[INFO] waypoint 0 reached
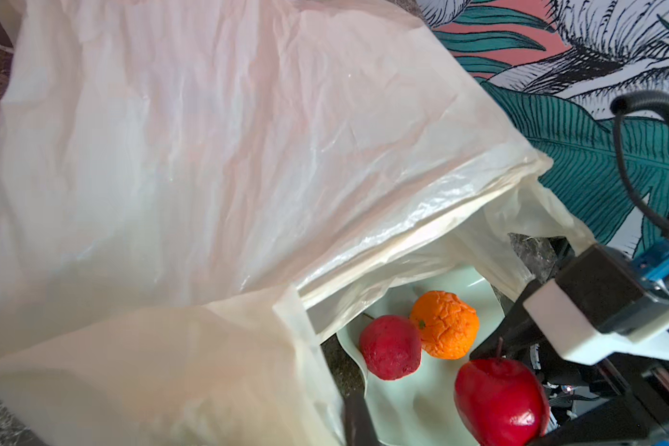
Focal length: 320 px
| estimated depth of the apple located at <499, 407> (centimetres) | 18 |
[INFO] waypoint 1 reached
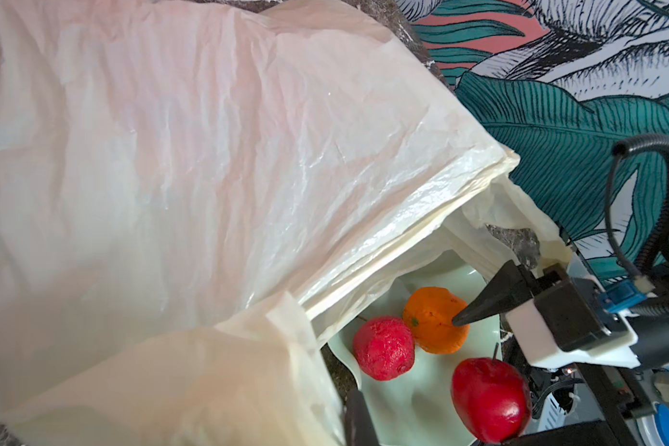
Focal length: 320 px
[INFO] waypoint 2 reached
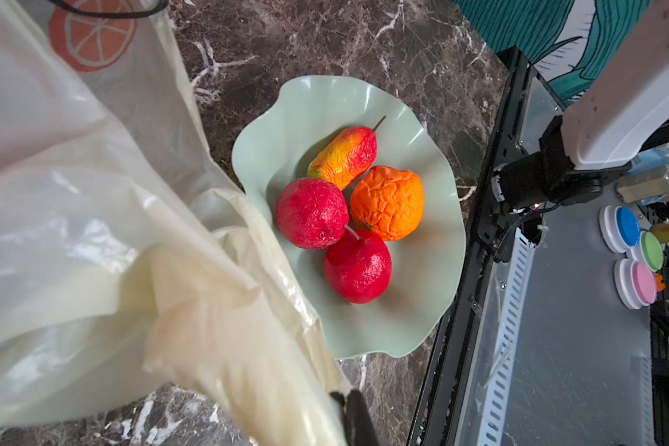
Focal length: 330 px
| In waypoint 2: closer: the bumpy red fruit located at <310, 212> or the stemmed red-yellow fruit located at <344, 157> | bumpy red fruit |
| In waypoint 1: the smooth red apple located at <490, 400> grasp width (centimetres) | 5 |
